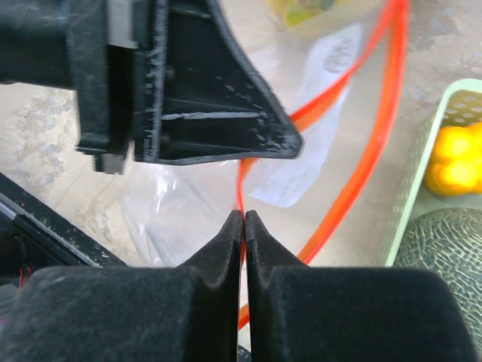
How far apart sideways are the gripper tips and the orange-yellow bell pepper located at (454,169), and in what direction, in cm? 17.5 right
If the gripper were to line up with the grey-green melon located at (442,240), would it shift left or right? right
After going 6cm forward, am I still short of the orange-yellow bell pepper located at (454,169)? Yes
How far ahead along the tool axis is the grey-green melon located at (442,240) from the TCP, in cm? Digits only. 2.6
